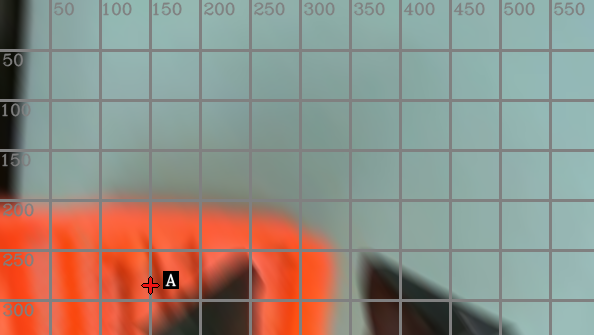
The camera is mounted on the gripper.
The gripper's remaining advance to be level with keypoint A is 52 mm.
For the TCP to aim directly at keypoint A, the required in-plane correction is 67 mm left and 33 mm down.
